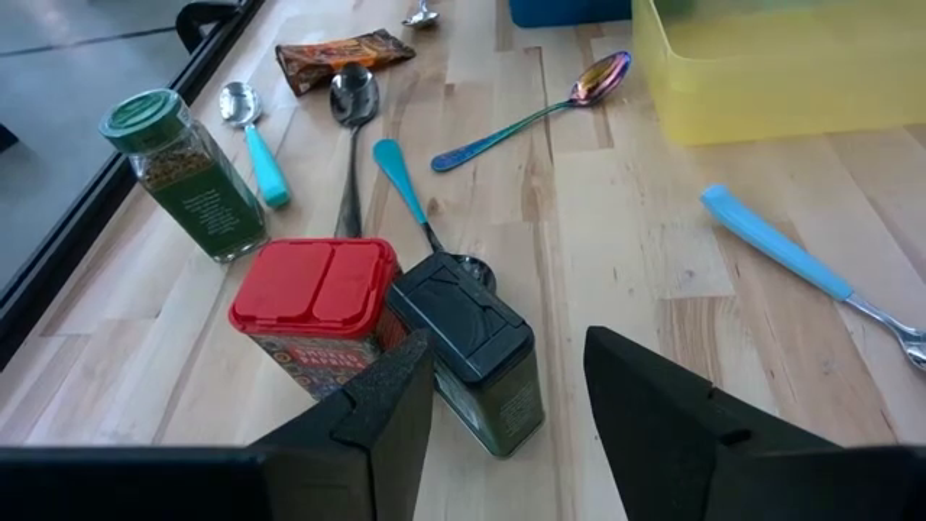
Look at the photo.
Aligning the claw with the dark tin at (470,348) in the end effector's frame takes 9 millimeters left and 25 millimeters down.
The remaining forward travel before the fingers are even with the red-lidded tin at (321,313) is 67 millimeters.
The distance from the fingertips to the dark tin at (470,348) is 51 millimeters.
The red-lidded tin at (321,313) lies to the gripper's left.
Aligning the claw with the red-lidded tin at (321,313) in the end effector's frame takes 66 millimeters left and 24 millimeters down.
